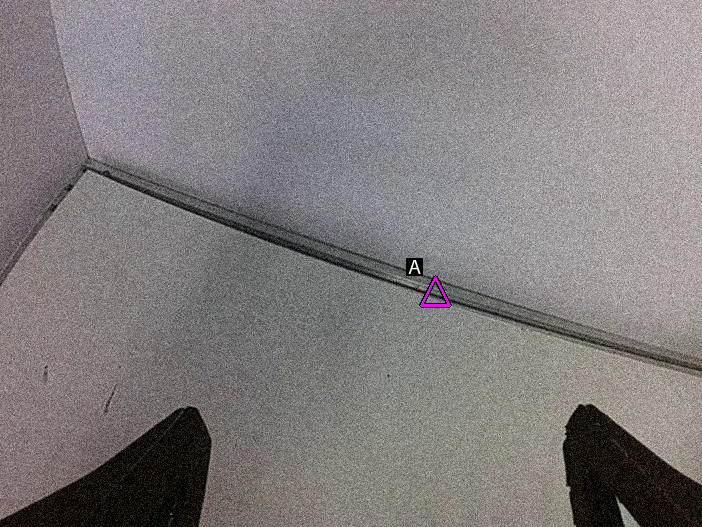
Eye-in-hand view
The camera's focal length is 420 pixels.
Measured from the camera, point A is four hundred two millimetres away.
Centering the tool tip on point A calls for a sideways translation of forty-seven millimetres right.
